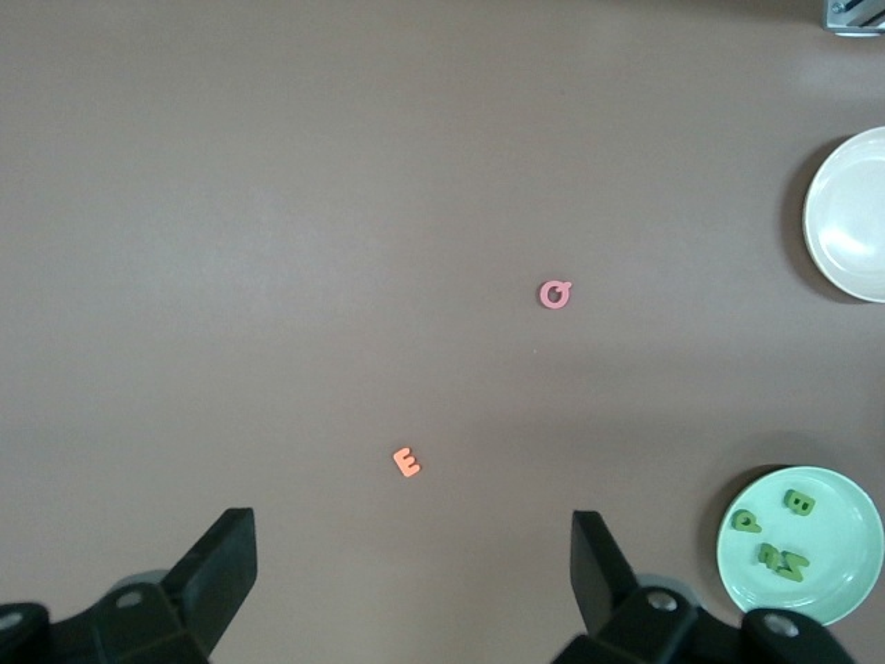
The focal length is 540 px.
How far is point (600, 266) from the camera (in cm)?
62.8
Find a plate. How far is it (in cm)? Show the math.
Pixel: (846, 192)
Edges: (844, 143), (844, 289)
Span in pixels = 289 - 143 = 146 px
Actual span ≈ 16.7 cm
Distance from the camera = focal length · actual span / span in pixels = 540 · 16.7 / 146 = 61.8 cm
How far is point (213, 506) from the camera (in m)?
0.634
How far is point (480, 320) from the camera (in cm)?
62.9
